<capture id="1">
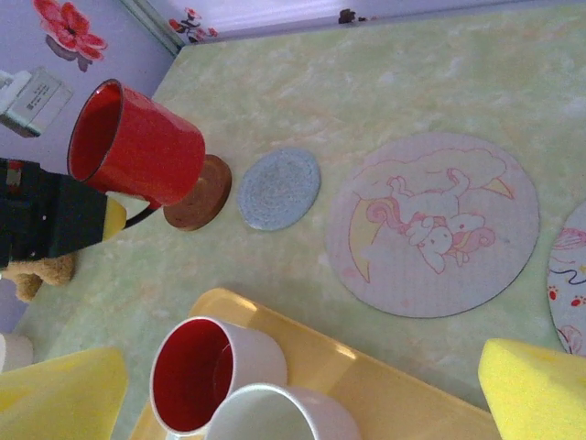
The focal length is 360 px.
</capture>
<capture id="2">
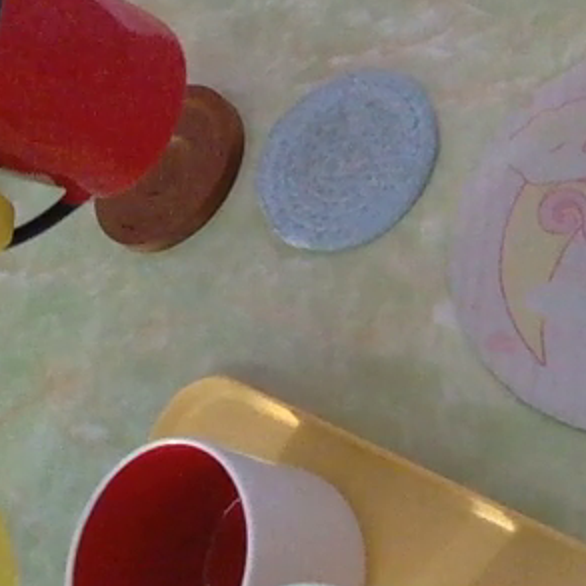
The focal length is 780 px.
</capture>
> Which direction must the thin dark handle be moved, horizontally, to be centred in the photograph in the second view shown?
Right.
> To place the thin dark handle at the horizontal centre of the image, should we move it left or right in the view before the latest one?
Right.
